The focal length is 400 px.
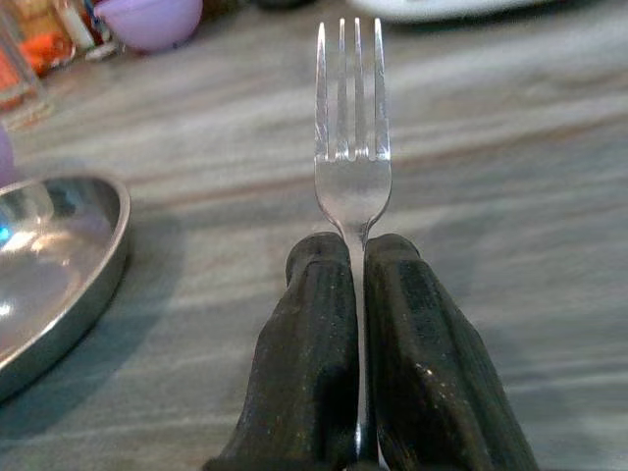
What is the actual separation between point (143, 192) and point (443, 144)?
174 millimetres

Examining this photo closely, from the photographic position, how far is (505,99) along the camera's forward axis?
22.3 centimetres

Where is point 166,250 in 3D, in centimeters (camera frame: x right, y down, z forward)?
(-7.1, 1.0, 19.1)

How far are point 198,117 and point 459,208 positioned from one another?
22.2 centimetres

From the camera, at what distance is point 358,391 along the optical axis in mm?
66

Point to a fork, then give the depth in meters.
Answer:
(353, 186), 0.118 meters

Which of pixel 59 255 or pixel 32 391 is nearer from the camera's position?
pixel 32 391

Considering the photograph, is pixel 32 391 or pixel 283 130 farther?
pixel 283 130

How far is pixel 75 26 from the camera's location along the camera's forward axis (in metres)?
0.577

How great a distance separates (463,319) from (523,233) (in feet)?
0.321

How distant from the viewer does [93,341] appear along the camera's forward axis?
15.8cm

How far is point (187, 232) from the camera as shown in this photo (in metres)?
0.199

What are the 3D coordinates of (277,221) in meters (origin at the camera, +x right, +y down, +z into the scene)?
(-0.017, -0.004, 0.189)

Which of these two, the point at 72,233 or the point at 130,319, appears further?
the point at 72,233

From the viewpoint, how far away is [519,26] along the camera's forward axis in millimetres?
291

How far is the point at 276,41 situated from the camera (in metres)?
0.411

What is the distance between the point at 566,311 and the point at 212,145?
0.220 m

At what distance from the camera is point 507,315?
0.126 m
